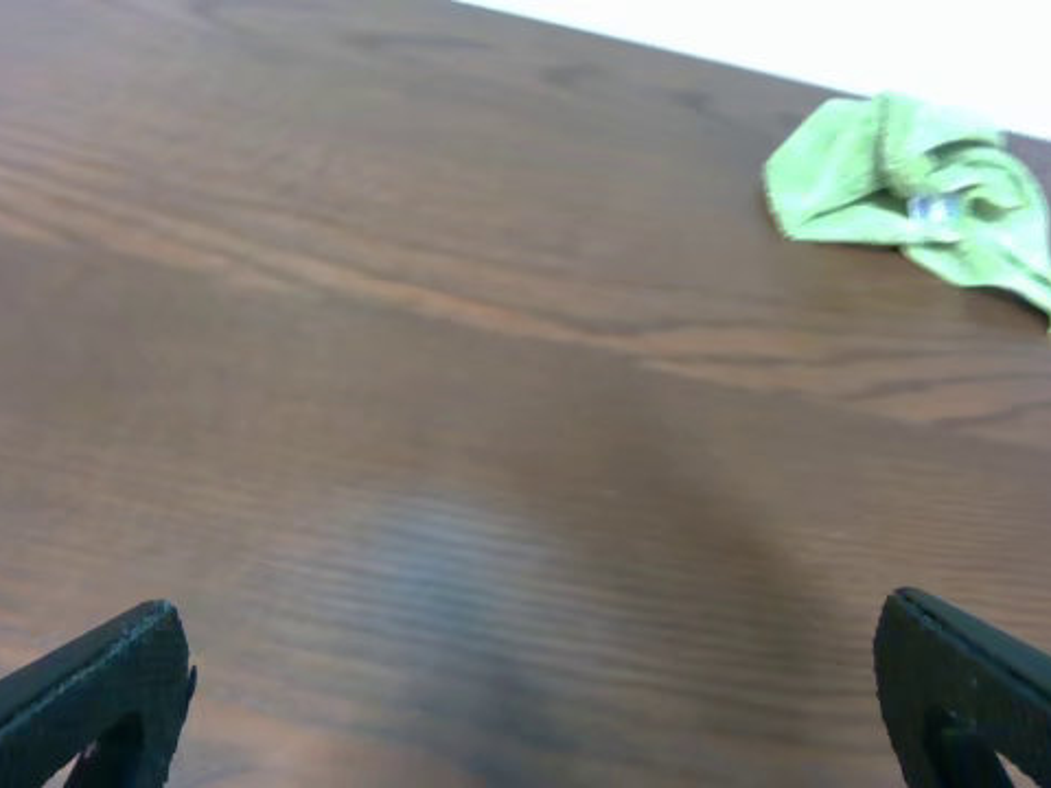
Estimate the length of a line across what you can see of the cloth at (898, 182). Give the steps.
Physical span ~ 15.5 cm
Endpoints: (784, 142), (1048, 236)
Span in pixels = sqrt((1048 - 784)**2 + (236 - 142)**2) = 280 px
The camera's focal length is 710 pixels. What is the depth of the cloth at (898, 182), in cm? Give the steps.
Depth = focal length * physical span / span in pixels = 710 * 15.5 / 280 = 39.3 cm
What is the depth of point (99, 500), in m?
0.23
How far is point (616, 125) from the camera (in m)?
0.45
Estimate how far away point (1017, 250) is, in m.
0.39
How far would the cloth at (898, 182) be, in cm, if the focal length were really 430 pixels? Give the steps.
Depth = focal length * physical span / span in pixels = 430 * 15.5 / 280 = 23.8 cm
